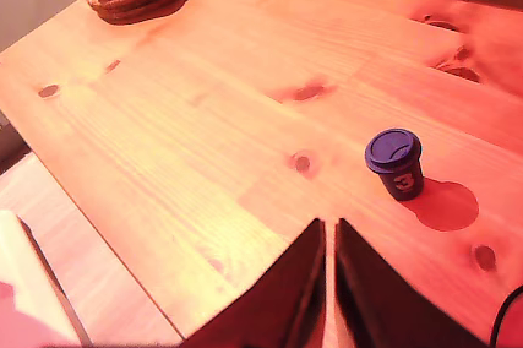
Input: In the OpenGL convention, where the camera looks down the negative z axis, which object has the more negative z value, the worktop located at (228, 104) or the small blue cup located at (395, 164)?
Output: The worktop
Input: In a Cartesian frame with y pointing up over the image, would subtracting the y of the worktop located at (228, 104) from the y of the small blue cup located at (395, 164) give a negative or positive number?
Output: Negative
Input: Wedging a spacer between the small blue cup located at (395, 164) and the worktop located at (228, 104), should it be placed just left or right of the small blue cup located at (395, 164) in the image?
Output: Left
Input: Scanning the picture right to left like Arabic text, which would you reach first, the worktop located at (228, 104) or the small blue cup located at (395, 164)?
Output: The small blue cup
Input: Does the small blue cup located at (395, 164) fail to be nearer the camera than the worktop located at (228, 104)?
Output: No
